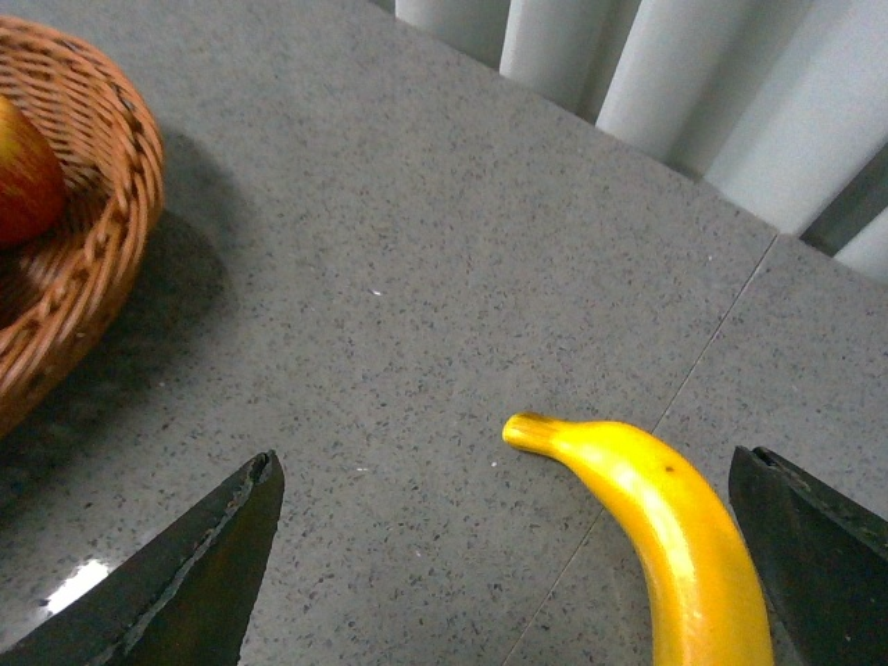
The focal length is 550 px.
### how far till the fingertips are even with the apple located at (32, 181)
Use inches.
Approximately 6.9 inches.

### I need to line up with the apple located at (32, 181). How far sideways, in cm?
About 19.7 centimetres to the left.

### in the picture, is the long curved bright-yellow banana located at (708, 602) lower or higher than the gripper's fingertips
The long curved bright-yellow banana located at (708, 602) is lower in the picture.

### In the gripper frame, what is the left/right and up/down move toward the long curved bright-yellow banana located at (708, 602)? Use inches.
Move the gripper 3.3 inches to the right and 4.3 inches down.

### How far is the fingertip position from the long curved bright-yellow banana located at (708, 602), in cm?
approx 14.5 centimetres

